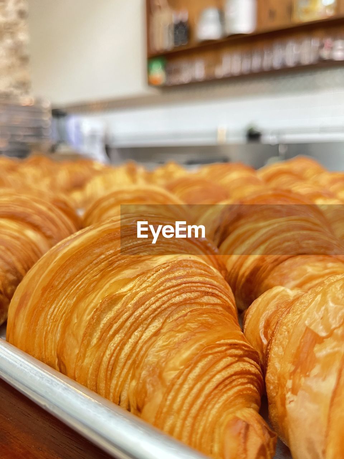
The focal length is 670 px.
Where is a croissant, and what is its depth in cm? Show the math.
Position in the image: (135, 204)
Opposite edges: (86, 209), (180, 200)
Size in pixels = sqrt((180 - 86)**2 + (209 - 200)**2) = 94 px
Physical size ~ 8.0 cm
Depth = focal length * physical size / size in pixels = 670 * 8.0 / 94 = 57.0 cm
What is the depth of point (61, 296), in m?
0.409
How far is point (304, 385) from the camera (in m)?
0.359
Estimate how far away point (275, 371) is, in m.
0.373
